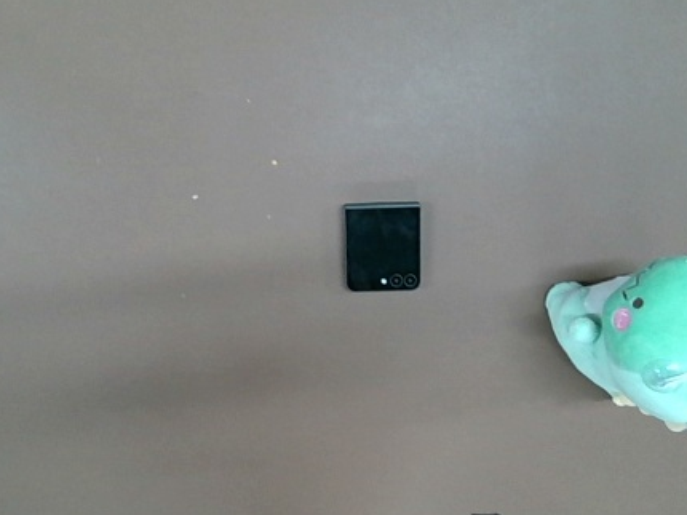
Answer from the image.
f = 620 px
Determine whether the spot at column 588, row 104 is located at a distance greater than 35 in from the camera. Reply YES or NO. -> NO
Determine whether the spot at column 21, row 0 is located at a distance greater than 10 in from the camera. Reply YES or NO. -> YES
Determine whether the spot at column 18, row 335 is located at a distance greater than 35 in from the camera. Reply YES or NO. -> NO
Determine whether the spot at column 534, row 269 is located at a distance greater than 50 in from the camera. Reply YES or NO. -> NO
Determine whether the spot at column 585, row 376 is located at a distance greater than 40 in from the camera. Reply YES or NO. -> NO
